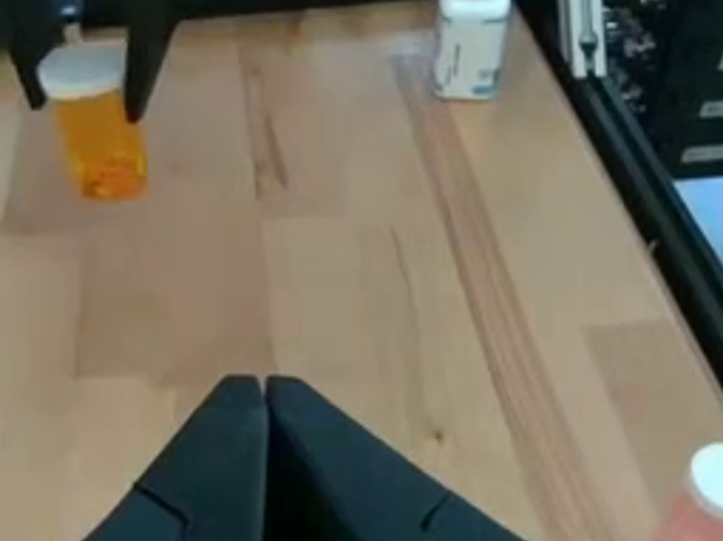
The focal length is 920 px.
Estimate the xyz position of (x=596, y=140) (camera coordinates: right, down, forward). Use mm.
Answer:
(131, -75, 561)

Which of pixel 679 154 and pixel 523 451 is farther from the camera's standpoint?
pixel 679 154

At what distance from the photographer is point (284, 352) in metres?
0.43

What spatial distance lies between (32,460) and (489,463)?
0.634ft

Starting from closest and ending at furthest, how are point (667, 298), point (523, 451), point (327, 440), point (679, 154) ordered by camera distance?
point (327, 440), point (523, 451), point (667, 298), point (679, 154)

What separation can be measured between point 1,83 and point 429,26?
28.6 centimetres

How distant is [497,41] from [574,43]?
0.07m

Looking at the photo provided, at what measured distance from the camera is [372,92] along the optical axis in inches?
22.60

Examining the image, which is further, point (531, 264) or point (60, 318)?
point (531, 264)

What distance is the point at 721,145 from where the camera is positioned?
2.602 feet

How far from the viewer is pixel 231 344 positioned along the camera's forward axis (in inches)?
16.96

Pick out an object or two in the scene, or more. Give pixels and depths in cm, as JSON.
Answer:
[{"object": "orange medicine bottle", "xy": [100, 137], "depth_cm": 41.3}]

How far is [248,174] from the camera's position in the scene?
516 millimetres

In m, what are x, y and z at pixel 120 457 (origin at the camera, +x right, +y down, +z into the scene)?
(-0.103, 0.081, 0.383)

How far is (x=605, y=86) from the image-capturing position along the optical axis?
58.3 centimetres

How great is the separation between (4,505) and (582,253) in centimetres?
30.2

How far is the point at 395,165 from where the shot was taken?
0.53 m

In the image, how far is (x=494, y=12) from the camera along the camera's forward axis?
533 millimetres
